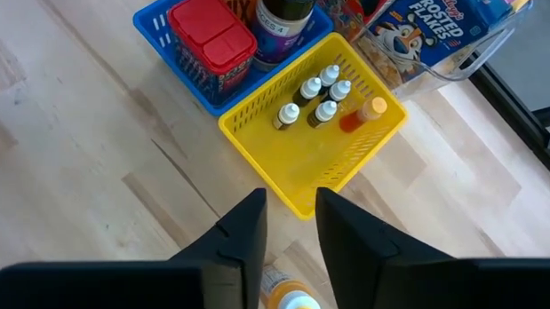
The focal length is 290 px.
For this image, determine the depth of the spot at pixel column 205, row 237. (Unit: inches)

2.7 in

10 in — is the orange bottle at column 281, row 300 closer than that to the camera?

yes

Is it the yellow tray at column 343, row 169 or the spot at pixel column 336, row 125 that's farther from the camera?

the spot at pixel column 336, row 125

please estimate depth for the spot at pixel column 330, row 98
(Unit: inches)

12.0 in

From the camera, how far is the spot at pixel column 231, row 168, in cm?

29.1 cm

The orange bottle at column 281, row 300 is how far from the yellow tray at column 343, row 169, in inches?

5.2 in

